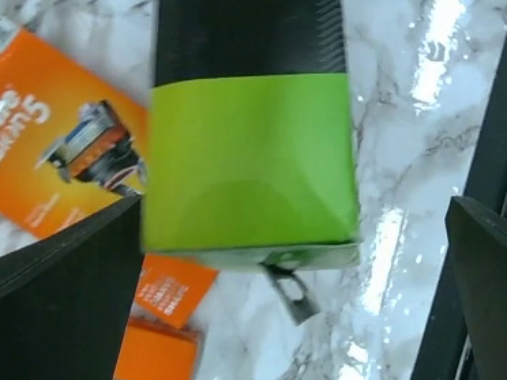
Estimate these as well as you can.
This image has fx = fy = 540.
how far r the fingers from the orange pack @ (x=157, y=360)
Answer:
About 0.223 m.
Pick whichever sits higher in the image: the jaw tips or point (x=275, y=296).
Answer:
The jaw tips.
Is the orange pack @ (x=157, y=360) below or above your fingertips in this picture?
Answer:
Below.
